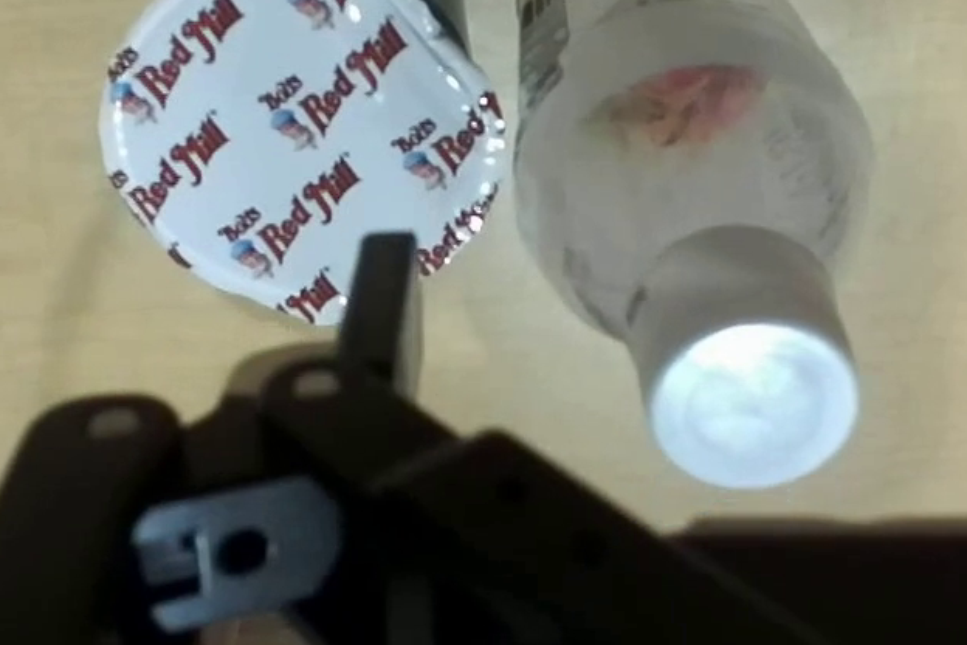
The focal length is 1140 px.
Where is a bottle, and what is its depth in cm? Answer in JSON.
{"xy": [695, 135], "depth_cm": 18.3}
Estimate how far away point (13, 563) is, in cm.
8.9
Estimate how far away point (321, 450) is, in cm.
10.5
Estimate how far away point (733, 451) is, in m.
0.159
